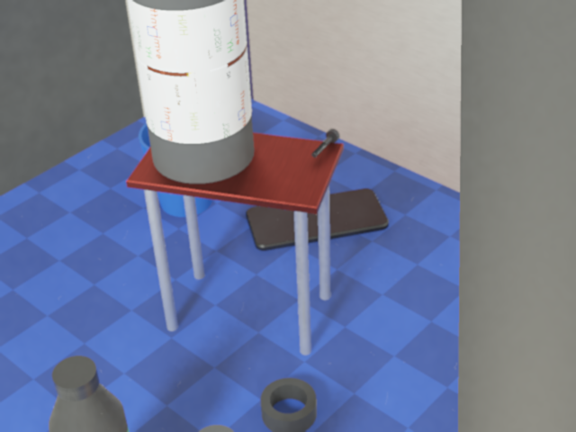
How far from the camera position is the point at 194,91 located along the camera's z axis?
2.342ft

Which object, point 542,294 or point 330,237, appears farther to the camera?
point 330,237

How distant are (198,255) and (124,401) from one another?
0.172 m

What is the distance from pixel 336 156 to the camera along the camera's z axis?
79.2 centimetres

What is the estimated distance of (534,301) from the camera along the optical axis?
28.5 cm

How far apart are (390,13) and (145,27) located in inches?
110.19

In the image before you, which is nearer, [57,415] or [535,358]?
[535,358]

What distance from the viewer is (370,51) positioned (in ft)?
10.379

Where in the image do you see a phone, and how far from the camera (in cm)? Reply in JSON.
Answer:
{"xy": [344, 220], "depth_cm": 99.4}

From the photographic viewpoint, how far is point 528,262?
0.277 metres

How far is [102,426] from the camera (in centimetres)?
64.0

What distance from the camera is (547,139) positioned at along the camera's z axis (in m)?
0.248

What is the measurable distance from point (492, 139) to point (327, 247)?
24.02 inches

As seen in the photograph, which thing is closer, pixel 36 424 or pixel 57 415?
pixel 57 415

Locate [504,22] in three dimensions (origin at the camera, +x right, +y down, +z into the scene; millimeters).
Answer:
(56, -50, 237)

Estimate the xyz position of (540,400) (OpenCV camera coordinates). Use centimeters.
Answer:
(8.5, 6.2, 31.2)

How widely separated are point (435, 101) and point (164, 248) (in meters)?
2.184

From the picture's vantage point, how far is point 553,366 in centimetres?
29.9
